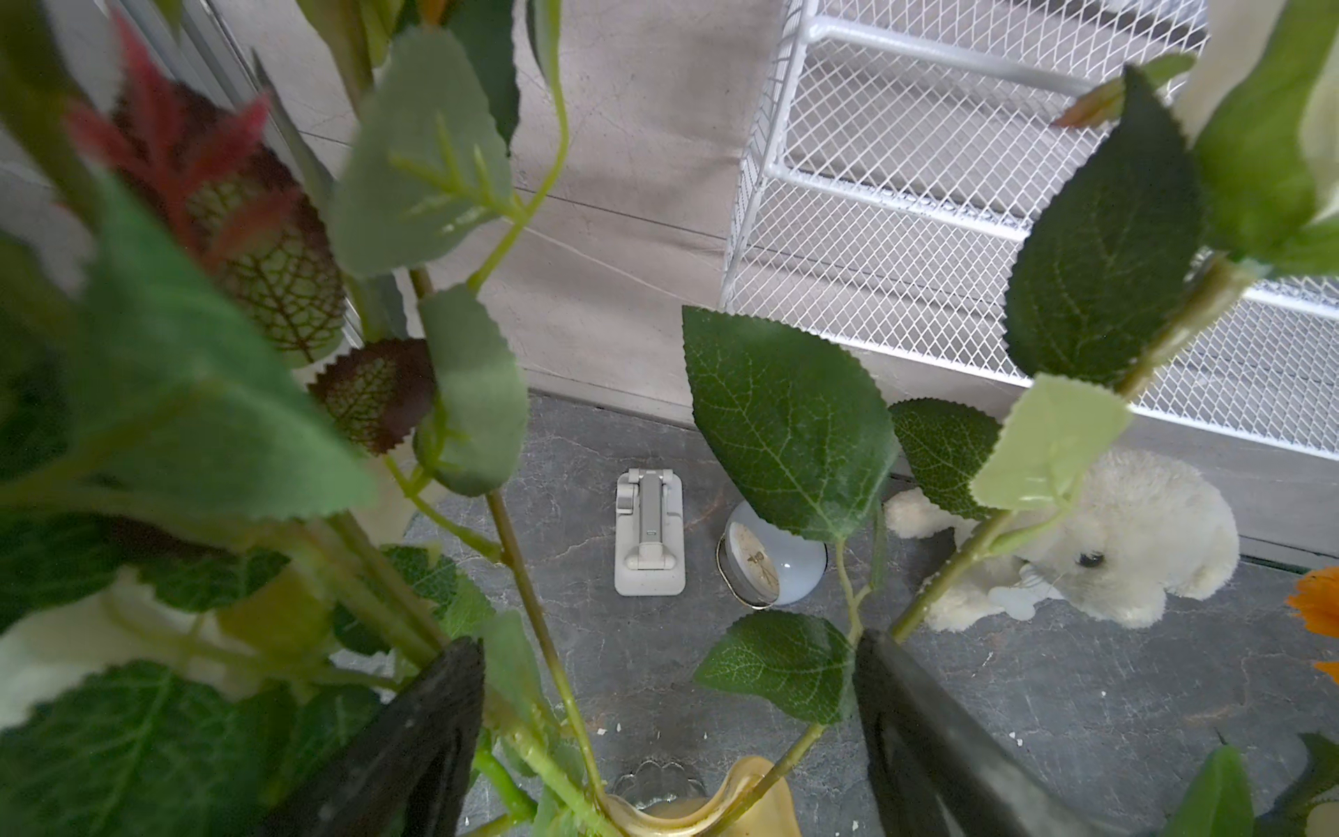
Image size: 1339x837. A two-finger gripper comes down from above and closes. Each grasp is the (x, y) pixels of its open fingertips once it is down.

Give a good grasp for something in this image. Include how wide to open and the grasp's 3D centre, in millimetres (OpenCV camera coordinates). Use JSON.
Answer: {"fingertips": [[607, 531], [693, 532]], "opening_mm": 85, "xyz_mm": [-17, 120, 456]}

